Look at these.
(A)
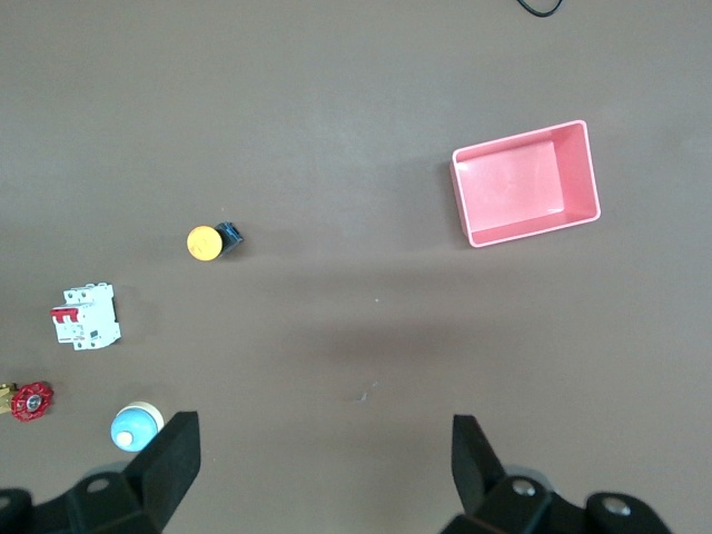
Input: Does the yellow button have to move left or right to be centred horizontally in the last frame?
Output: right
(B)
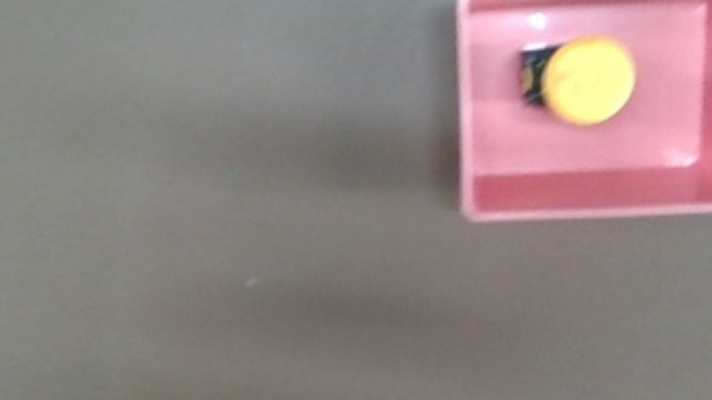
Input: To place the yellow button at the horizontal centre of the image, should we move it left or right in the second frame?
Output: left
